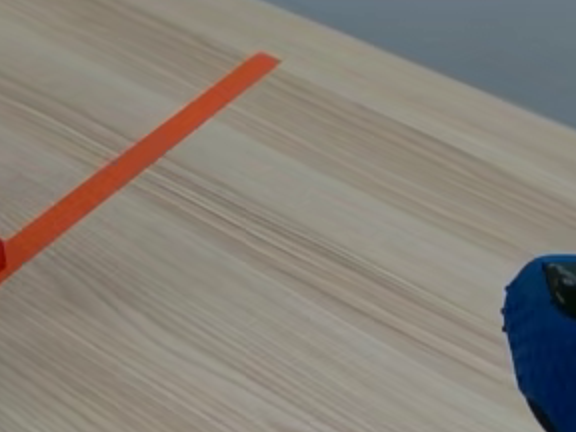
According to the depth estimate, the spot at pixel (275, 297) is 41.4 cm from the camera.
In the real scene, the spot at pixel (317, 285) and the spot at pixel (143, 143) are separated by 15.2 cm, point to point.
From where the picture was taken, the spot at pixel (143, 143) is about 49.2 cm away.
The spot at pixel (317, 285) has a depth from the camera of 42.2 cm.
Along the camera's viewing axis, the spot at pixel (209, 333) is 39.3 cm out.
